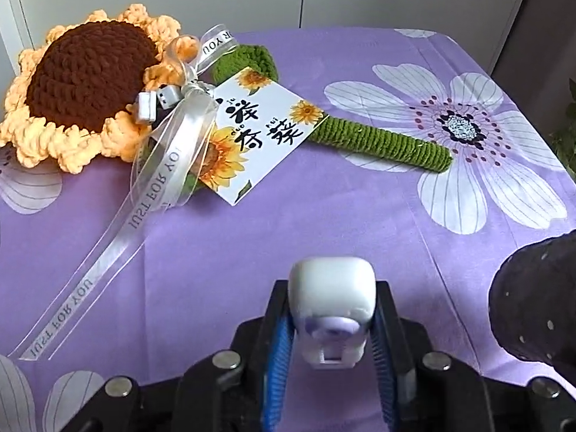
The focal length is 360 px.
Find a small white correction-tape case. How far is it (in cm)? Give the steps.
Position in the image: (332, 308)
Endpoints: (290, 312), (373, 312)
Span in pixels = 373 - 290 = 83 px
Actual span ≈ 2.4 cm
Depth = focal length · actual span / span in pixels = 360 · 2.4 / 83 = 10.4 cm
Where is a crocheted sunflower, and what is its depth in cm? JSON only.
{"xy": [91, 82], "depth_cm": 22.3}
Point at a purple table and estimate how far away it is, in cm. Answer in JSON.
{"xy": [229, 241], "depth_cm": 23.3}
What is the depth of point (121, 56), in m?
0.24
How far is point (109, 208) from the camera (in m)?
0.23
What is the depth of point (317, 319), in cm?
9.7
